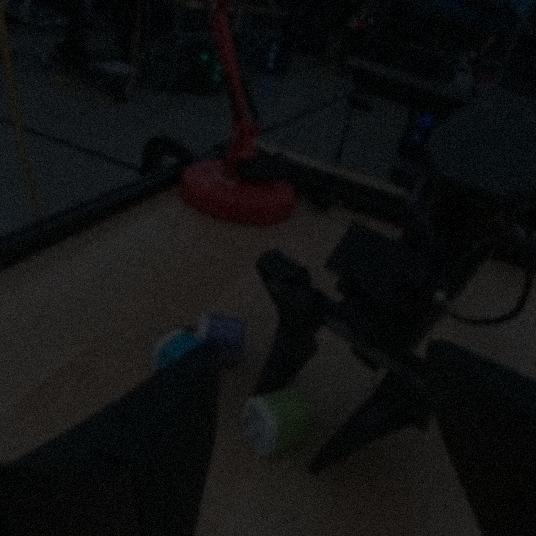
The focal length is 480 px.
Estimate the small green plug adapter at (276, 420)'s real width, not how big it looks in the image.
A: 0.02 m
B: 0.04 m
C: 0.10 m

B

